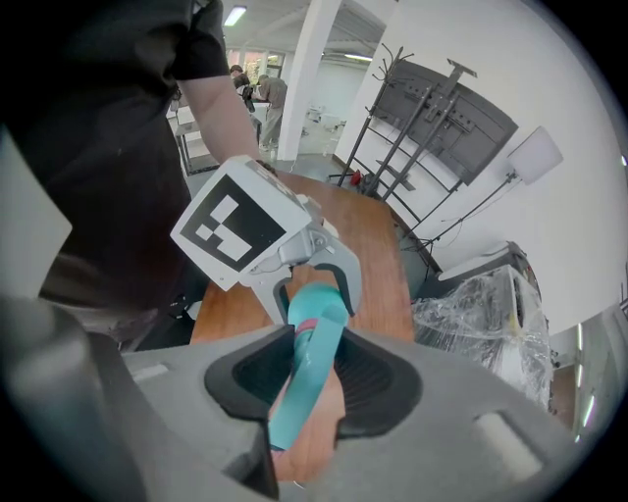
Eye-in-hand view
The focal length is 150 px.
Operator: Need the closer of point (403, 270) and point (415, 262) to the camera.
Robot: point (403, 270)
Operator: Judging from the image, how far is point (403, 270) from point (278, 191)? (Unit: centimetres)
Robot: 53.3
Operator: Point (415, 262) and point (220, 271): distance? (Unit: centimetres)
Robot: 177.9
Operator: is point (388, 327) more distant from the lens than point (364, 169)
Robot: No
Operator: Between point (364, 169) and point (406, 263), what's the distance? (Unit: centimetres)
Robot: 123.8
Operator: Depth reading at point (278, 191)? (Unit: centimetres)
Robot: 8.0
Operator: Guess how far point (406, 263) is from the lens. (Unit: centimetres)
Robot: 140.8
